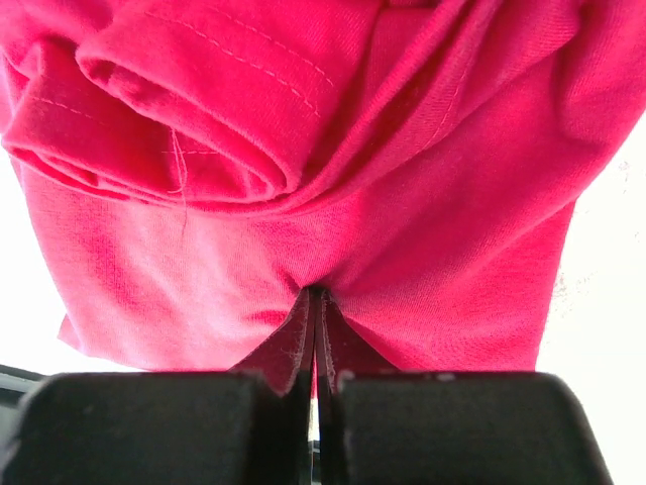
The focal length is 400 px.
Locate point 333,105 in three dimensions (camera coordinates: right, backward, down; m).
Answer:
(0.003, -0.103, -0.036)

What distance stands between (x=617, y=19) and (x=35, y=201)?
7.14 inches

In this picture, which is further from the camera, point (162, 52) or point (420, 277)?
point (420, 277)

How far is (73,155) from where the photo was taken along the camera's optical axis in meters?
0.106

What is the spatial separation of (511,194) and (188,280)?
11.6 cm

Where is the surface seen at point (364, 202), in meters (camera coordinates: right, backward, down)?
(0.013, -0.122, -0.013)

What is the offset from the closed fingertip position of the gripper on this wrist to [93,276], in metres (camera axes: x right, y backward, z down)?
(-0.088, -0.006, -0.008)

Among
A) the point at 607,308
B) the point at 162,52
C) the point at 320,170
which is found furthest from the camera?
the point at 607,308

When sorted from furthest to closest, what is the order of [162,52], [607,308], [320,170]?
[607,308] > [320,170] > [162,52]

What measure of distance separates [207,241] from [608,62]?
0.124 meters

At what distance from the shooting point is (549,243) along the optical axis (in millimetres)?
121

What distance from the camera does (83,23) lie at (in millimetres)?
105

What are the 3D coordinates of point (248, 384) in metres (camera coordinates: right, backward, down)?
(-0.006, -0.034, 0.012)

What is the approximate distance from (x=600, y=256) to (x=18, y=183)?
21.4 cm

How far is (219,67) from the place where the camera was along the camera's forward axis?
92 mm

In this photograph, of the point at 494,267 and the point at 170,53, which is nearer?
the point at 170,53

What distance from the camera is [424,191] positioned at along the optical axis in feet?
0.391

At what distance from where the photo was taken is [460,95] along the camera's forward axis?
0.330 feet

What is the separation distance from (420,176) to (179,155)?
0.073m

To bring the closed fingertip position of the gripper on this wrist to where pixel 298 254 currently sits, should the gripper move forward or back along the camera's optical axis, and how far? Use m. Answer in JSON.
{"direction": "back", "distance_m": 0.018}

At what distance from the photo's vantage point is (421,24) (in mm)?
94

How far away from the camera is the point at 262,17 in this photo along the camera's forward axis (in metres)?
0.092

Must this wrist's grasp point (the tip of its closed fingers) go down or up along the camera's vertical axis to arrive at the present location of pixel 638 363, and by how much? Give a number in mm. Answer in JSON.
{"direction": "down", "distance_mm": 23}

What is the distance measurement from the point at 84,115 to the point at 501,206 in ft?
0.393

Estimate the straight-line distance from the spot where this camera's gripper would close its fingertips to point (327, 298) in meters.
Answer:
0.017

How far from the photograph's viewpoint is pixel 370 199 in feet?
0.398
